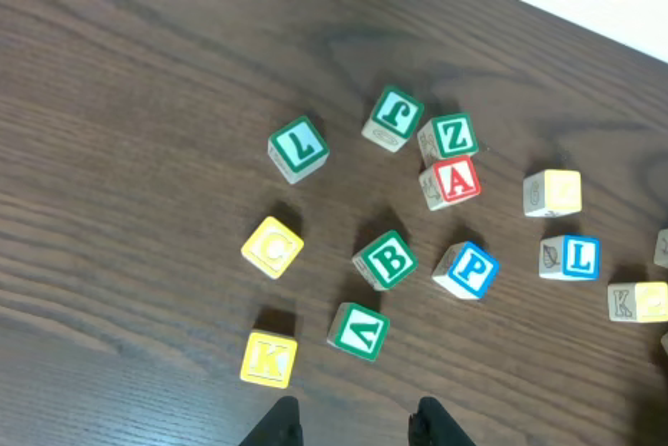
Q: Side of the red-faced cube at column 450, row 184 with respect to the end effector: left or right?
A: For alignment with the red-faced cube at column 450, row 184, the direction of travel is right.
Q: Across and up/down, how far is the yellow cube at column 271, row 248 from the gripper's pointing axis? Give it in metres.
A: Aligning the claw with the yellow cube at column 271, row 248 in the tool frame takes 0.052m left and 0.053m down.
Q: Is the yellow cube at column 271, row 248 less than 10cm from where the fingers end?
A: no
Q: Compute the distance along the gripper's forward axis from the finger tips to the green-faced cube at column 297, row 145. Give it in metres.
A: Ignoring sideways offset, the green-faced cube at column 297, row 145 is ahead of the fingertips along the gripper's pointing direction by 0.236m.
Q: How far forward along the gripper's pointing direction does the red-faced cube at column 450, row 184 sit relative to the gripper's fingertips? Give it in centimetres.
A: The approach depth from the fingertips to the red-faced cube at column 450, row 184 is about 24.5cm.
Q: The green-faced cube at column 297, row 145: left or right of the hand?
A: To grasp the green-faced cube at column 297, row 145, the jaws have to slide left.
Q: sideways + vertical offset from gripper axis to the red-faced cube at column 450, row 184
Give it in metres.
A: In the tool frame, pointing the fingers straight at the red-faced cube at column 450, row 184 calls for a shift of 0.068m right and 0.024m down.
